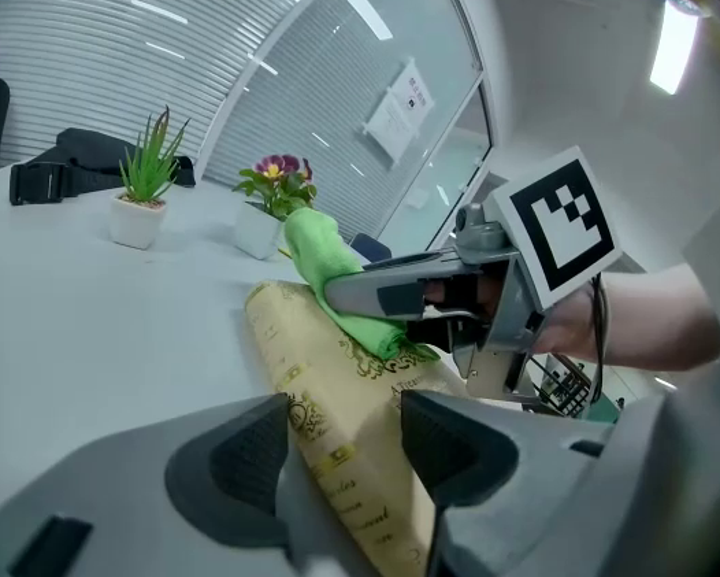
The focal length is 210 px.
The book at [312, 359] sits 10.9 centimeters from the camera.
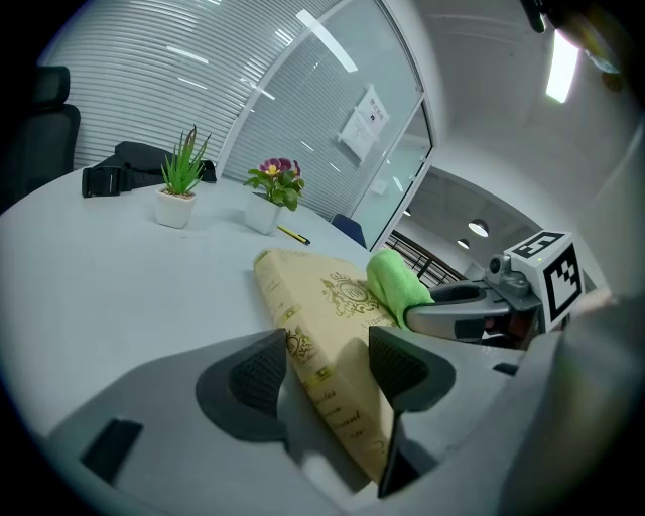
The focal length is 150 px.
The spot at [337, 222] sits 102.5 centimeters from the camera.
